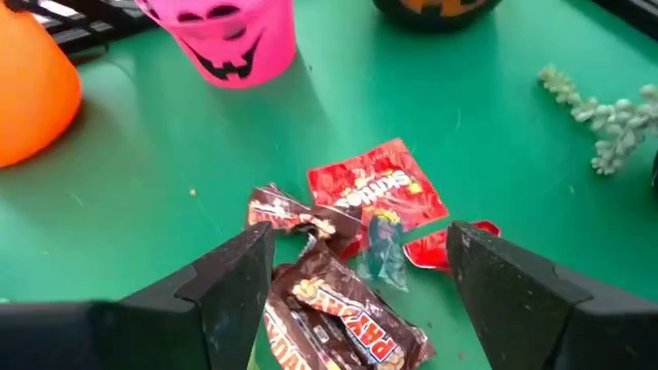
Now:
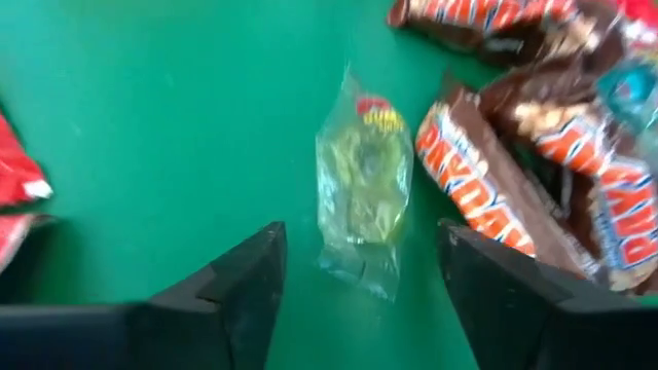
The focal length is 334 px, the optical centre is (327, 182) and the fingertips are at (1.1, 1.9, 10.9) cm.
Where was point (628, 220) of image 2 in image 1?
[365, 335]
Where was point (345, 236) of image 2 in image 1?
out of view
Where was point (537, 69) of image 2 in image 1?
[302, 258]
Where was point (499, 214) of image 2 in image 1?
[294, 357]
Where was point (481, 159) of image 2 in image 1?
[282, 324]
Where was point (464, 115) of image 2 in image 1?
[272, 299]
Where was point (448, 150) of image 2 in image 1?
[268, 322]
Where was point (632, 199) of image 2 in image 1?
[360, 324]
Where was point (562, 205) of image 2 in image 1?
[336, 334]
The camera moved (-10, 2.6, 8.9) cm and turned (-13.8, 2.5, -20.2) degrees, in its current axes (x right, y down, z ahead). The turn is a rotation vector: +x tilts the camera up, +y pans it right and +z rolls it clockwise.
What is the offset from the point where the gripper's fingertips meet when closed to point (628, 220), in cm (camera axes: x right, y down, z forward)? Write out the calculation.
Match in image 1: (365, 335)
Lens distortion: small
With the camera's turn undone = (365, 335) rotated by (13.8, -2.5, 20.2) degrees = (311, 248)
Shift in x = 311 - 628 = -317 px
Pixels from centre = 311 - 327 = -16 px
Depth = (focal length * move right - pixels from centre * move ahead) / shift = (334 * (-10) - (-16) * 8.9) / (-317) = (-3340 - (-142.4)) / (-317) = -3197.6 / (-317) = 10.1 cm
Right of the camera = (x - centre x) * depth / focal length = (628 - 327) * 10.1 / 334 = 9.1 cm
Down from the camera = (y - centre y) * depth / focal length = (220 - 182) * 10.1 / 334 = 1.1 cm
From the fingertips = (right, down, depth) - fingertips = (9.1, 1.1, 10.1) - (1.1, 1.9, 10.9) = (8.0, -0.8, -0.8) cm
Between the fingers? no
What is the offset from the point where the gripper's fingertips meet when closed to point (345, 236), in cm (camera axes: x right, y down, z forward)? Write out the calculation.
Match in image 1: out of view, so can't triangulate
Depth ≈ 11.8 cm
Right of the camera = (x - centre x) * depth / focal length = (345 - 327) * 11.8 / 334 = 0.6 cm
Down from the camera = (y - centre y) * depth / focal length = (236 - 182) * 11.8 / 334 = 1.9 cm
From the fingertips = (right, down, depth) - fingertips = (0.6, 1.9, 11.8) - (1.1, 1.9, 10.9) = (-0.5, 0.0, 0.9) cm
Between the fingers? maybe
